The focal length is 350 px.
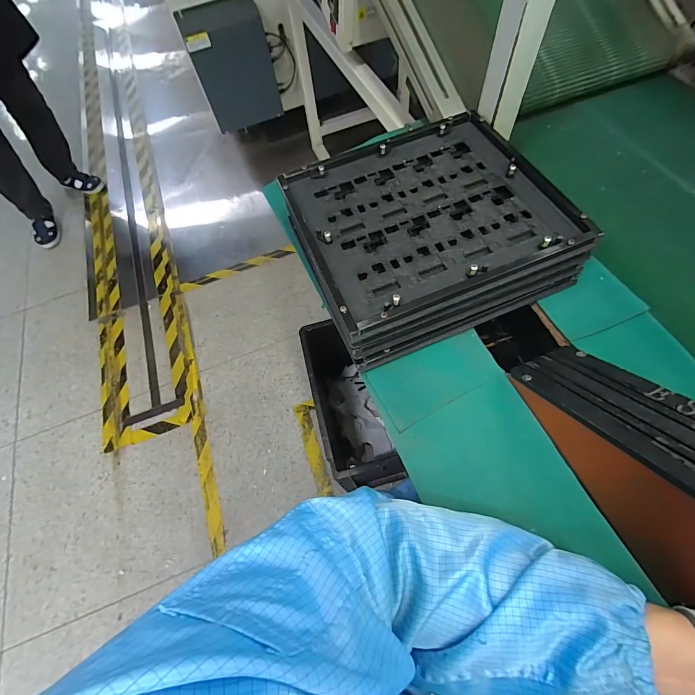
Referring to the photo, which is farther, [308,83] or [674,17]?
[308,83]

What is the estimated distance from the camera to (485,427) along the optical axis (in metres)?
0.379

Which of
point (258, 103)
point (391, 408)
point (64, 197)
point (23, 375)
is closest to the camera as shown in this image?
point (391, 408)

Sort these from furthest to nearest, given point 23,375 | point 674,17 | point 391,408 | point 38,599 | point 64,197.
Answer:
1. point 64,197
2. point 23,375
3. point 38,599
4. point 674,17
5. point 391,408

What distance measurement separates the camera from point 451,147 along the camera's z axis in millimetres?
480

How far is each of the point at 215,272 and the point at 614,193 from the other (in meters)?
1.294

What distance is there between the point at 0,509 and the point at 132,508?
0.421 m

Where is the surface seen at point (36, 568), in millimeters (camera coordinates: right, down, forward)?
(-883, 626, 998)

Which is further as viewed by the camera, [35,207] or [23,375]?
[35,207]

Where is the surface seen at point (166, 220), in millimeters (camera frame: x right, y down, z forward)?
(-819, -577, 1596)

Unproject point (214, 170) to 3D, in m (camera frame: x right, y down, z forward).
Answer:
(-0.647, -0.862, 1.714)

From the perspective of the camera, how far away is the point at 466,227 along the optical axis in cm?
41.4

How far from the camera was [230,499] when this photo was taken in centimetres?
103.6

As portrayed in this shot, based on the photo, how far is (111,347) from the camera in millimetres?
1306

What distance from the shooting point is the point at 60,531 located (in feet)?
3.391

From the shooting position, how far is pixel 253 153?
1.804 meters

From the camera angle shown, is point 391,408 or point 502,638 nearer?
point 502,638

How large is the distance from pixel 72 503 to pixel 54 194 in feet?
4.741

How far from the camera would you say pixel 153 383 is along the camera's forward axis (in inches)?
48.51

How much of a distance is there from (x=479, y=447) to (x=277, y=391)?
880 millimetres

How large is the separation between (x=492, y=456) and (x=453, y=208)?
0.956 ft

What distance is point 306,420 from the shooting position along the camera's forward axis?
1116 millimetres

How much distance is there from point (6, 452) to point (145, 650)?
4.789 ft
